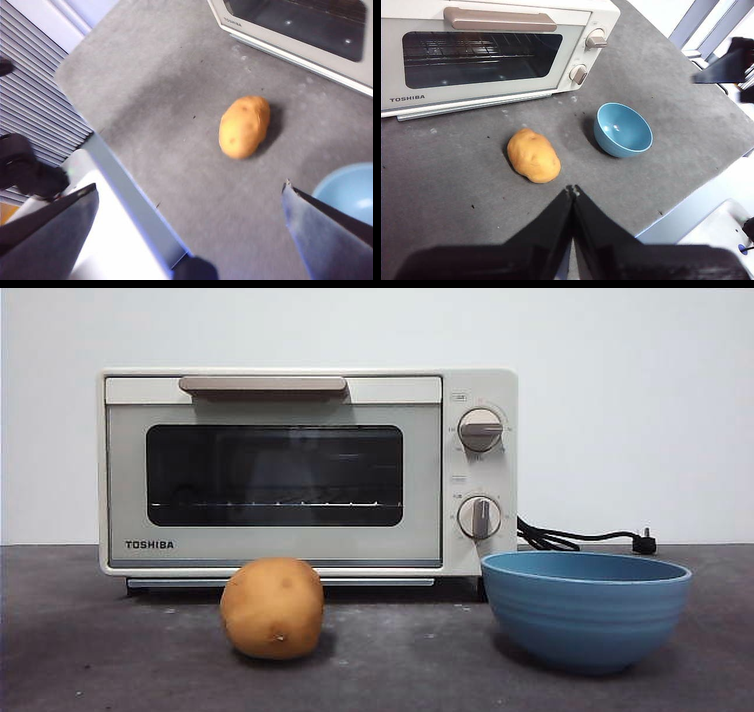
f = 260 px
Prompt: Is the oven seen at (x=303, y=23) nearer the camera than the spot at (x=132, y=156) is?
Response: Yes.

Prompt: Which is further into the scene, the spot at (x=52, y=93) or the spot at (x=21, y=26)?
Response: The spot at (x=52, y=93).

Prompt: I need to know: is the potato seen at (x=245, y=126) over 500 millimetres from the camera?
Response: No.

